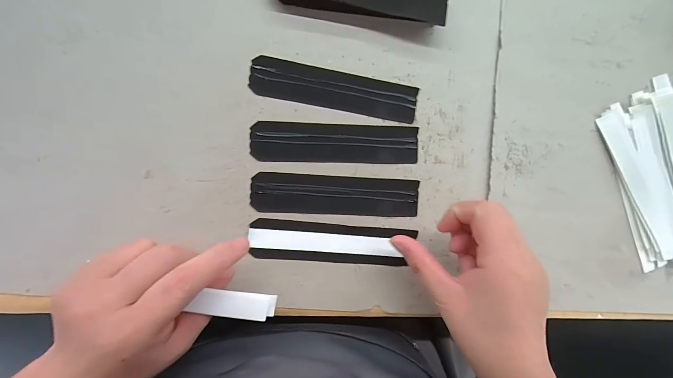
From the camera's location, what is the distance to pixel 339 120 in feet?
0.822

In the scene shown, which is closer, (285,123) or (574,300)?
(285,123)

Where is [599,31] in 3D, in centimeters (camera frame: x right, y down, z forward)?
(25.7, -15.4, 29.1)

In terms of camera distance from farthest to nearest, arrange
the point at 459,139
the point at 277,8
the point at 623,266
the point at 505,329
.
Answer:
the point at 623,266 → the point at 459,139 → the point at 277,8 → the point at 505,329

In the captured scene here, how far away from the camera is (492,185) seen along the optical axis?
269 mm

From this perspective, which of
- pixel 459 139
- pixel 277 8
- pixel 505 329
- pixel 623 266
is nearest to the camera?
pixel 505 329

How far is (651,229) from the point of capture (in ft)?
0.938

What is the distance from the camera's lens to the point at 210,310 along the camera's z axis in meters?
0.189

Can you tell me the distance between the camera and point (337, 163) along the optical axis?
0.822 ft

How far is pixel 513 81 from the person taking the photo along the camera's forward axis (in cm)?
27.6

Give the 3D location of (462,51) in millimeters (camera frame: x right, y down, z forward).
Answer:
(114, -124, 268)

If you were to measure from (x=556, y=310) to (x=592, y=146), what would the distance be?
163 millimetres

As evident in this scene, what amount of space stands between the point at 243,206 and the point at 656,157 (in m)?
0.388

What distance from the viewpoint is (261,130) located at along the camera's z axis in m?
0.239

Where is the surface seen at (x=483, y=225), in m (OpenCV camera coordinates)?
(0.097, 0.024, 0.196)

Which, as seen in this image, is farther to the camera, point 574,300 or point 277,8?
point 574,300

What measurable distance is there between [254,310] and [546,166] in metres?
0.284

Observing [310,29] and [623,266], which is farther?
[623,266]

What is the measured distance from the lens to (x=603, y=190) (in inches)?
11.54

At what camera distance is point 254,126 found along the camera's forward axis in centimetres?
23.8

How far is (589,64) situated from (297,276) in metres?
0.343

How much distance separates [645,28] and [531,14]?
12.8 centimetres

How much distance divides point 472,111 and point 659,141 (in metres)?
0.189
